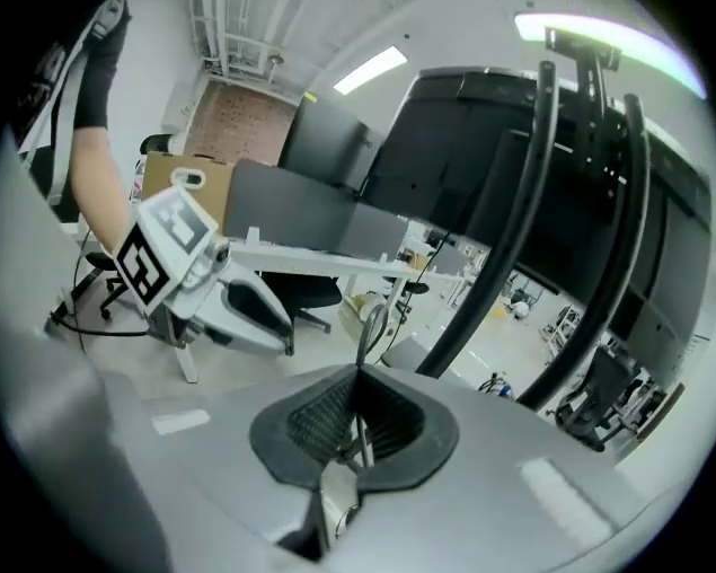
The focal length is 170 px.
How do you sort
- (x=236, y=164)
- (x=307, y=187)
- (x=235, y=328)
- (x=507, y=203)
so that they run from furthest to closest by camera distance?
1. (x=307, y=187)
2. (x=236, y=164)
3. (x=507, y=203)
4. (x=235, y=328)

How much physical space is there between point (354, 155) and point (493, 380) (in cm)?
92.1

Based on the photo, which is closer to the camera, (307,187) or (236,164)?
(236,164)

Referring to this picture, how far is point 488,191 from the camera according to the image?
0.958 ft

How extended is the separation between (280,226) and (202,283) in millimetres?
448

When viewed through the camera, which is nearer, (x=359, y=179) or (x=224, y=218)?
(x=224, y=218)

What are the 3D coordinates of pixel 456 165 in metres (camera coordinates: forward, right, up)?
(0.344, 0.255, 0.315)

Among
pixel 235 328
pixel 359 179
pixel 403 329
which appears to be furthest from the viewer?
pixel 403 329

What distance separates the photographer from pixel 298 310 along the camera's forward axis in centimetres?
120.7

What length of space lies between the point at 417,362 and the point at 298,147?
84.9cm

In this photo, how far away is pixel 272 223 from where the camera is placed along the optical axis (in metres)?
0.496

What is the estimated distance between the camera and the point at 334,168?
0.599 m

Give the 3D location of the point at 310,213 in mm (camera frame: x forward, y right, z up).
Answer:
(552, -166, 254)

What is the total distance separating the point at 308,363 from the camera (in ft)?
3.348

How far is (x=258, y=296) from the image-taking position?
189mm

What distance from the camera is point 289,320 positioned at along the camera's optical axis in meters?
0.207

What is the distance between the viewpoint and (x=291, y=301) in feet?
2.874

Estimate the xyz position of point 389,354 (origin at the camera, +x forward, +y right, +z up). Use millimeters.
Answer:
(478, 93, -203)

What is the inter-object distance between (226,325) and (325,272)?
636 mm

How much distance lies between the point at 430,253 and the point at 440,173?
0.769m

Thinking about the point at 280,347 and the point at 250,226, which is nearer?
the point at 280,347

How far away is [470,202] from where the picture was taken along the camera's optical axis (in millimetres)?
326

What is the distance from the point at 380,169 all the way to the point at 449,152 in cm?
23.8
